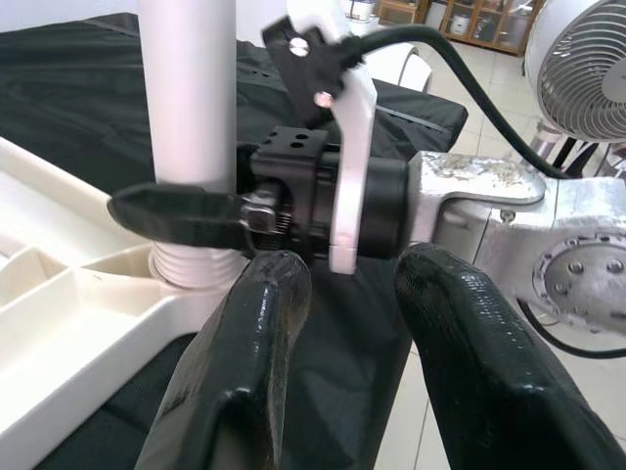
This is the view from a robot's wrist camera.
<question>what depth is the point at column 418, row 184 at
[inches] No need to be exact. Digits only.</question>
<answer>7</answer>
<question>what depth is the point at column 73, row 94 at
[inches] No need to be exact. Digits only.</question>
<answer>16</answer>
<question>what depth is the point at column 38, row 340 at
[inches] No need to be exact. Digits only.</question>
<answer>8</answer>
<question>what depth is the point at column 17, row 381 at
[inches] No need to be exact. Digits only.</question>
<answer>7</answer>
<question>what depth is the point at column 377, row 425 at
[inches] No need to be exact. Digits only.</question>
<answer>8</answer>
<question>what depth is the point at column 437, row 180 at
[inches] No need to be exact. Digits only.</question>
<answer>6</answer>
